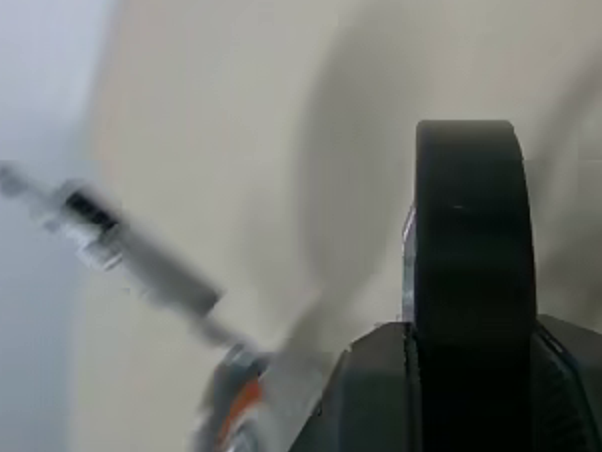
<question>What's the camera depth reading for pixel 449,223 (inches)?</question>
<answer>The camera is 3.5in from pixel 449,223.</answer>
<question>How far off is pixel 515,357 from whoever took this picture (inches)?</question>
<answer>3.3in from the camera.</answer>
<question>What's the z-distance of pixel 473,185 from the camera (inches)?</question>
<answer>It's 3.6in away.</answer>
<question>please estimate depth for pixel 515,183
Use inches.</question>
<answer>The depth is 3.7in.</answer>
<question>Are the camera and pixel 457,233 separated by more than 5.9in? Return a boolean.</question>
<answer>false</answer>
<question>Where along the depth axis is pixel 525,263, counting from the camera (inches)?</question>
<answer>Approximately 3.4in.</answer>
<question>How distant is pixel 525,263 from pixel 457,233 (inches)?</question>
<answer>My estimate is 0.3in.</answer>
